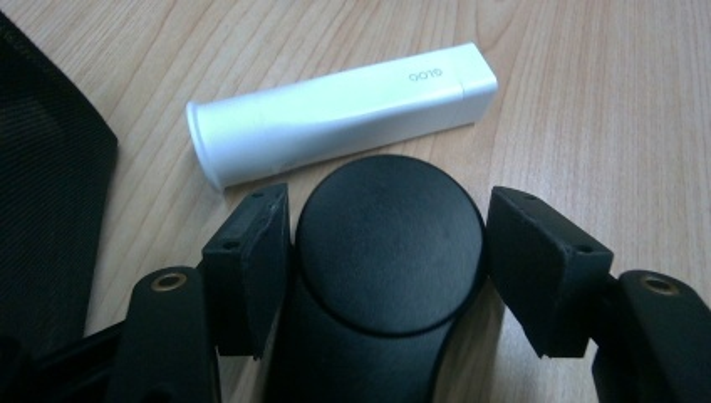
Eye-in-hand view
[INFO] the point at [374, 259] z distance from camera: 3.3 in.
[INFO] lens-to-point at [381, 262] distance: 3.3 in.
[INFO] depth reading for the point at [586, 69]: 5.4 in.
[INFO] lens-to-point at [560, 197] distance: 4.5 in.
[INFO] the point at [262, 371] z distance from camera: 3.3 in.
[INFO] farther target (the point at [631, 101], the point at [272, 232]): The point at [631, 101].
